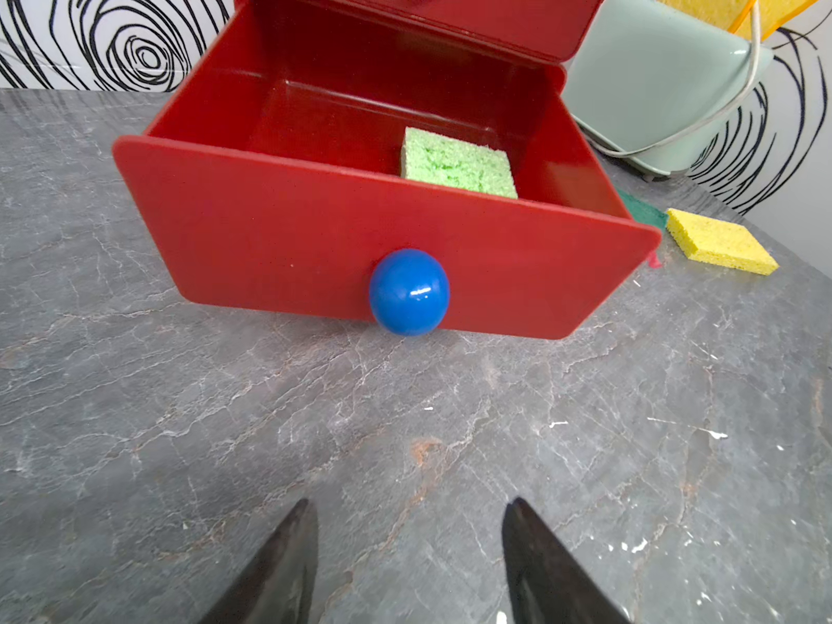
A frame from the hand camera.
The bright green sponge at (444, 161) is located 18.1 centimeters from the end effector's fingertips.
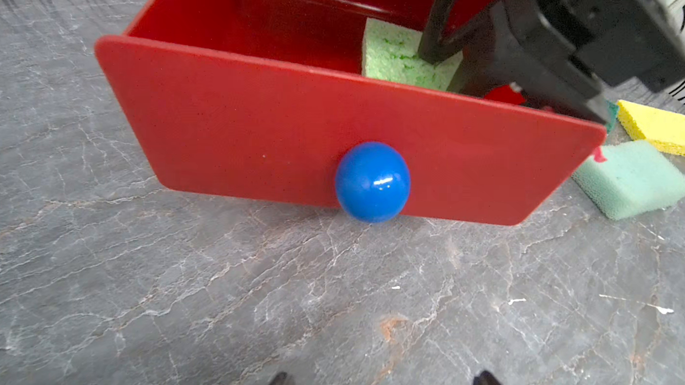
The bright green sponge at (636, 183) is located 34.4 centimeters from the end effector's fingertips.
